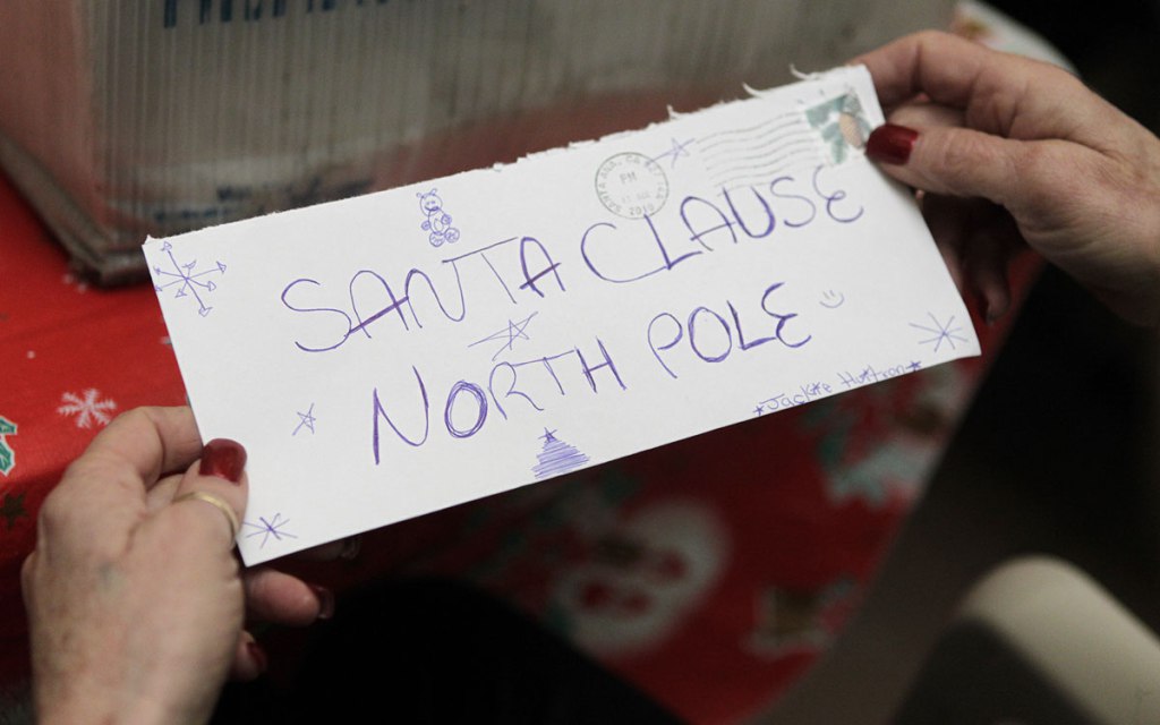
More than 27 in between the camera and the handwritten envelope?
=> nope
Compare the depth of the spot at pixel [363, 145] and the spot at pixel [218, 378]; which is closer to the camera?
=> the spot at pixel [218, 378]
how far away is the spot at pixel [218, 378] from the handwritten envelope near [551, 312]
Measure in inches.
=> 4.1 in
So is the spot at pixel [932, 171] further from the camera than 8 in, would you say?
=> yep
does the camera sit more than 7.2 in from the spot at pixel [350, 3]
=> yep
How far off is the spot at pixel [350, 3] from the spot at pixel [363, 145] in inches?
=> 2.2 in
